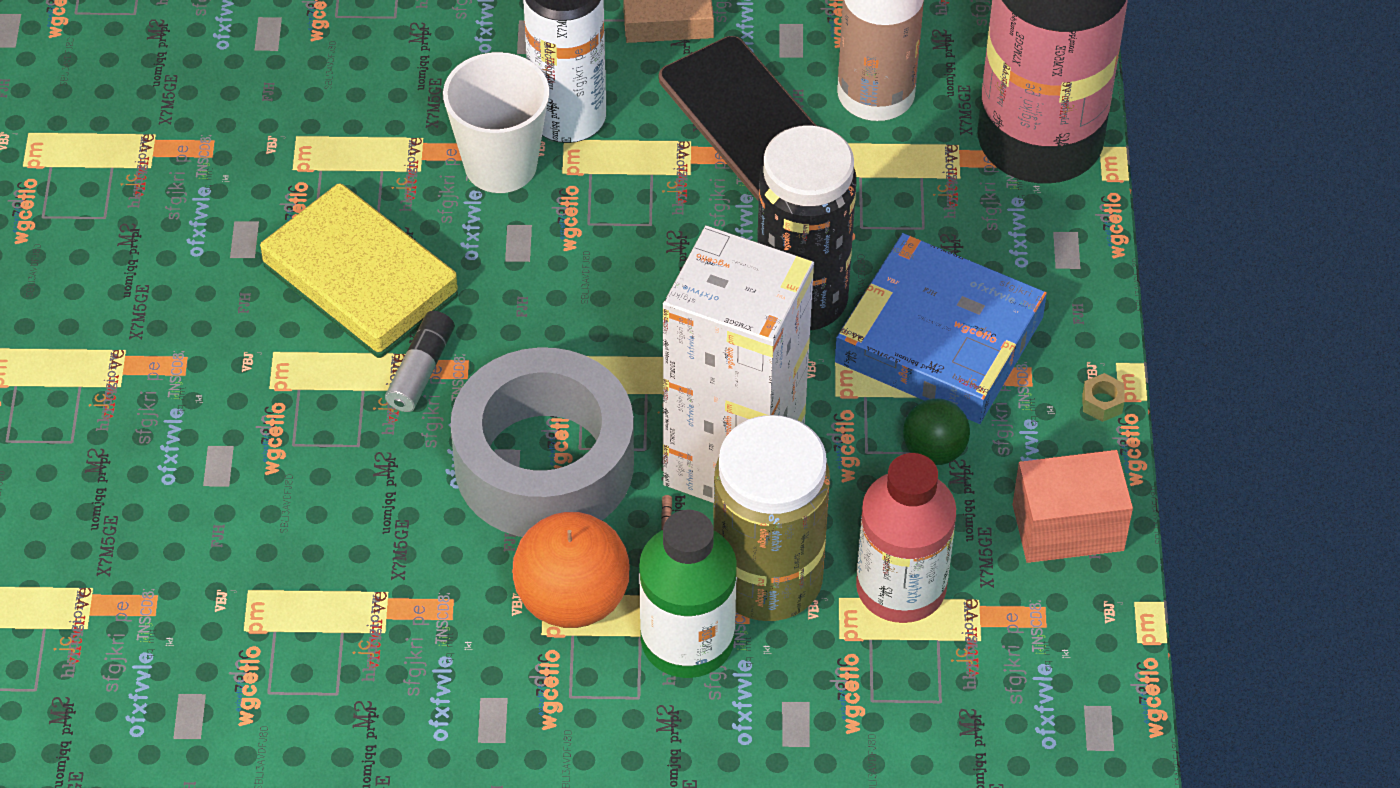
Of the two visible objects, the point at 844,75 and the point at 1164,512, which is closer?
the point at 844,75

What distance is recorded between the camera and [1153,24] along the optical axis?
11.164ft

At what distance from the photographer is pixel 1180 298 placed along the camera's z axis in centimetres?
319.8

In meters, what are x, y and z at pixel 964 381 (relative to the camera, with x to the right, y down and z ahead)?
(0.171, -0.008, 2.148)

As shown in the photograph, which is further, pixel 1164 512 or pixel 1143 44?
pixel 1143 44

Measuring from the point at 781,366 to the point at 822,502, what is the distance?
0.086 m

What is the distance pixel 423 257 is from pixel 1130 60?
1.343m

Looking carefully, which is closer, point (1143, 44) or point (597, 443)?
point (597, 443)

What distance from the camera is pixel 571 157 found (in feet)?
7.520

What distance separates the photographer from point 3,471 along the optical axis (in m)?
2.137

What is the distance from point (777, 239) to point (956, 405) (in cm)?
15.6

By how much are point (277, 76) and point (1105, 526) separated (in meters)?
0.677

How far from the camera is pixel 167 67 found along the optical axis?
2.337 m

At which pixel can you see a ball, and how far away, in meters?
(937, 430), 2.113 meters

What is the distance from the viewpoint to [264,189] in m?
2.274

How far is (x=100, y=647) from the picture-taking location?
206.1cm

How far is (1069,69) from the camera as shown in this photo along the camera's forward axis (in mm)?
2186

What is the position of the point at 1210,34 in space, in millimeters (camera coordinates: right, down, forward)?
(521, -367, 3395)
